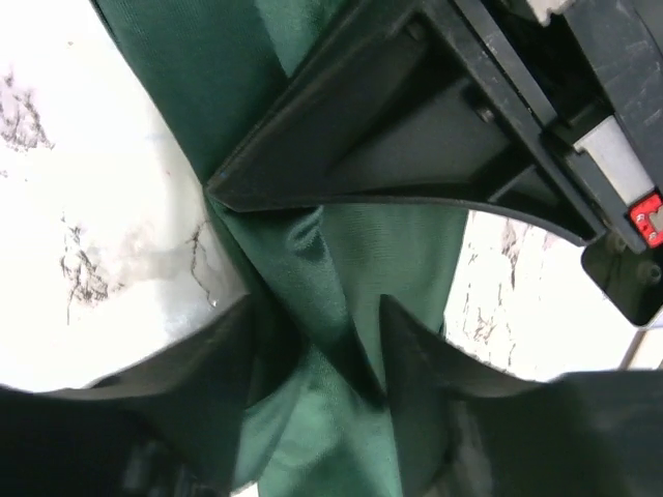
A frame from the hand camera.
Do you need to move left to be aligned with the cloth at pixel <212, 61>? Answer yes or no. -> Yes.
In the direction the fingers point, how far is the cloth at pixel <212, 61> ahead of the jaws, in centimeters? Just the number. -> 4.1
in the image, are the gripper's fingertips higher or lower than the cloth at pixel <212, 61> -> Lower.
